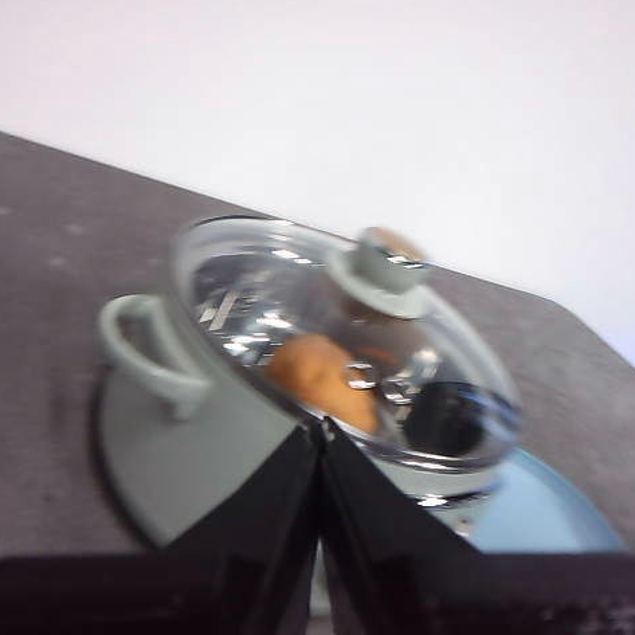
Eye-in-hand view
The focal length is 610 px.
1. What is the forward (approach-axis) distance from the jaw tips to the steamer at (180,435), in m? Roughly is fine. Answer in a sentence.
The approach-axis offset between the TCP and the steamer at (180,435) is 0.14 m.
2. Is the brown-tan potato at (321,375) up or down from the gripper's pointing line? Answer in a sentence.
To aim directly at the brown-tan potato at (321,375), the end effector must shift, in its own frame, down.
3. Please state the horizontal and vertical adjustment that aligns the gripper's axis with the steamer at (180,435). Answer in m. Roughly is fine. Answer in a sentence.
The in-plane displacement from the gripper axis to the steamer at (180,435) amounts to 0.07 m to the left and 0.09 m down.
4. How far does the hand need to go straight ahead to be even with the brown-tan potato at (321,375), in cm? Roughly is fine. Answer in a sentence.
The approach depth from the fingertips to the brown-tan potato at (321,375) is about 24 cm.
